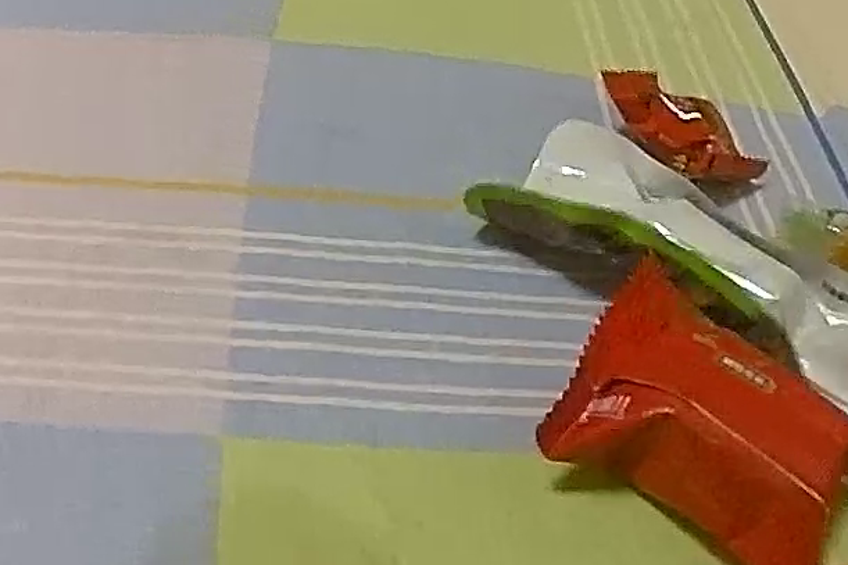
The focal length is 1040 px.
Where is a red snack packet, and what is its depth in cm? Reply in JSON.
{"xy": [708, 424], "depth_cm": 20.0}
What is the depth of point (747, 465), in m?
0.198
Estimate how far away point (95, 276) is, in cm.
21.9
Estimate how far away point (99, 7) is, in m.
0.289
